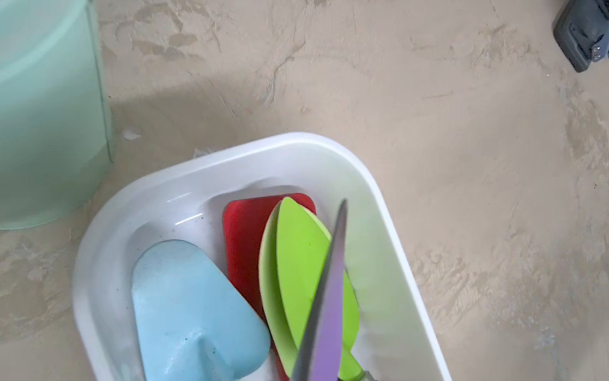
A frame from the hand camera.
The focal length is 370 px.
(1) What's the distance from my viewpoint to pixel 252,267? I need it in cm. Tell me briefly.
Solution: The depth of pixel 252,267 is 21.9 cm.
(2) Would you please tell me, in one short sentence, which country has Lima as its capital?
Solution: Lima is the capital of Peru.
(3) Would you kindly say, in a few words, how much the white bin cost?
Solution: The photo can't tell us that
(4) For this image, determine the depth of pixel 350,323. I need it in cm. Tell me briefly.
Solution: From the lens, pixel 350,323 is about 23.0 cm away.
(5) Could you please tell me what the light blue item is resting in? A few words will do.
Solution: In the white bin
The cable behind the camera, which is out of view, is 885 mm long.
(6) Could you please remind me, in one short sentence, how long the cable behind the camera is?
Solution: The cable behind the camera is 885 mm long.
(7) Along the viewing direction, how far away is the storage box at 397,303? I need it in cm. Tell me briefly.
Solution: The estimated depth of the storage box at 397,303 from the camera is 21.8 cm.
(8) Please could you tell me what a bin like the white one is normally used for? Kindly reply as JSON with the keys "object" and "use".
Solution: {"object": "white bin", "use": "holding and storing items"}
